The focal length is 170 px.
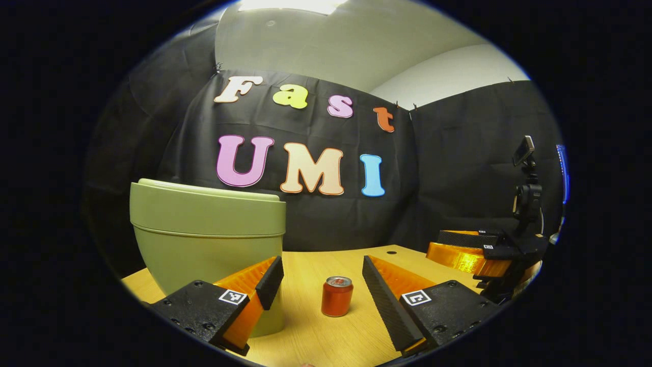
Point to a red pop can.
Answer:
[336,296]

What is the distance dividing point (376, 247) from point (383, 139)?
781 millimetres

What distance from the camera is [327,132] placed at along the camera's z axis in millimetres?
883

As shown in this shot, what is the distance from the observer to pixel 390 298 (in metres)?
0.064

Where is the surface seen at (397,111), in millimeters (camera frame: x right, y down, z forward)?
(566, -656, 1059)

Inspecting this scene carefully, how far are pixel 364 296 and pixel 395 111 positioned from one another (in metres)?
1.318

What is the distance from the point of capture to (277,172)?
2.431 ft

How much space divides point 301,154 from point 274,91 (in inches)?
20.22

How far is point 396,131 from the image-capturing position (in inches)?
40.55

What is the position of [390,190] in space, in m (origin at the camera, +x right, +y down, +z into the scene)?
(0.410, 0.035, 0.947)

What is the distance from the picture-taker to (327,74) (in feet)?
5.759

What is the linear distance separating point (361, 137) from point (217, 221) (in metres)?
0.960

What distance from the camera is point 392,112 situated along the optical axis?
105.5cm

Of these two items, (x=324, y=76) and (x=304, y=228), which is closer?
(x=304, y=228)

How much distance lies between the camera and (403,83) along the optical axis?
49.90 inches

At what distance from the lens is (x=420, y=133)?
3.067 ft

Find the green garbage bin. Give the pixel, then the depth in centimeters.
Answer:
(206,229), 12.3 centimeters

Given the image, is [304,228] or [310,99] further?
[310,99]

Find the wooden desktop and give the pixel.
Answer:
(326, 341)

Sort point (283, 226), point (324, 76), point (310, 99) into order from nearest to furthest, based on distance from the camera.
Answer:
1. point (283, 226)
2. point (310, 99)
3. point (324, 76)
